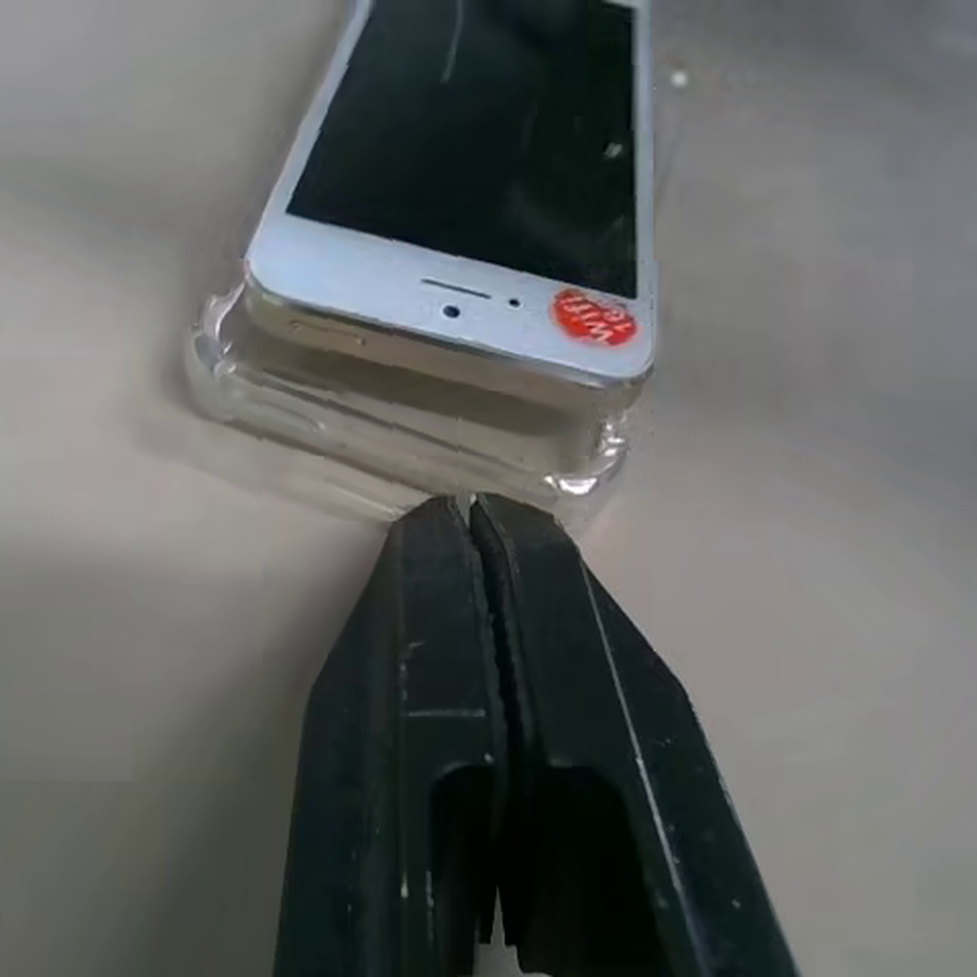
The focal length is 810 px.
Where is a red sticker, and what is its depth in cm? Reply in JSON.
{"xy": [595, 318], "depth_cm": 10.7}
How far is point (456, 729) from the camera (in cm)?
6.0
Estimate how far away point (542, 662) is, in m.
0.064
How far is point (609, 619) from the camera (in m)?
0.068
